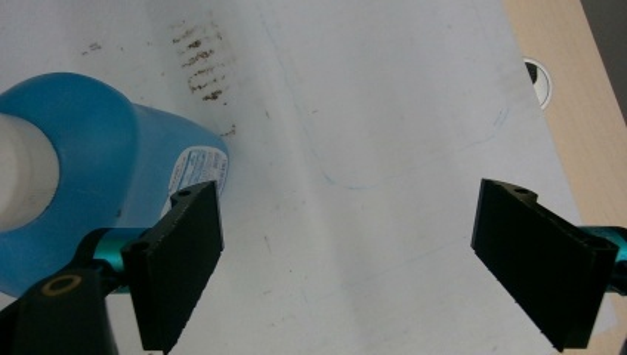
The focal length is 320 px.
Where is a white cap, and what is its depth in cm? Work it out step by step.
Position in the image: (28, 161)
Edges: (29, 123), (29, 221)
Size in pixels = 221 - 123 = 98 px
Physical size: about 2.7 cm
Depth = focal length * physical size / size in pixels = 320 * 2.7 / 98 = 8.8 cm
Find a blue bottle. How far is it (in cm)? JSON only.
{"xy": [133, 151], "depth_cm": 11.3}
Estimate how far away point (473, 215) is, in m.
0.280
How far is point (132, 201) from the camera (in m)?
0.116
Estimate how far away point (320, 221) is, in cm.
27.3
